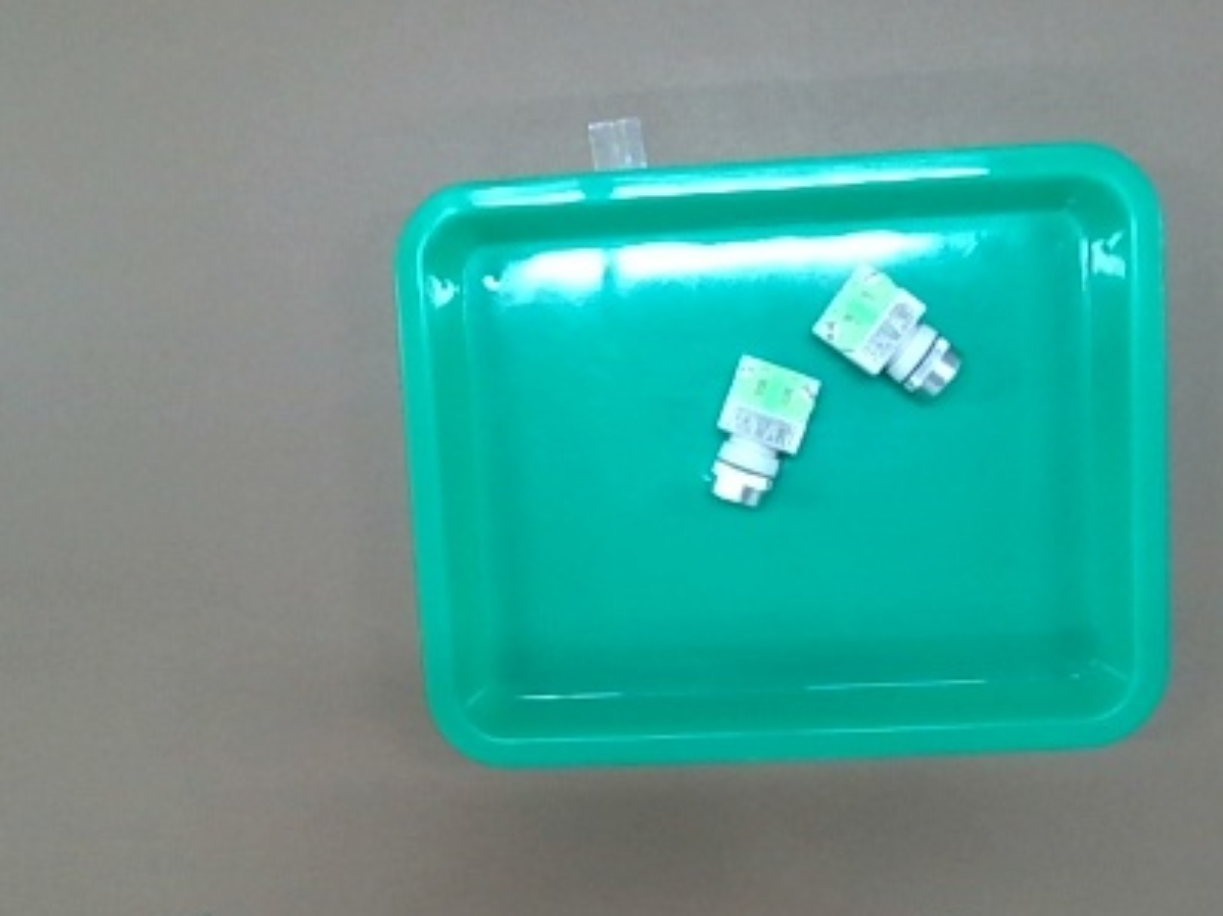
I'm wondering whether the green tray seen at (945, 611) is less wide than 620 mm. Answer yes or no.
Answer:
yes
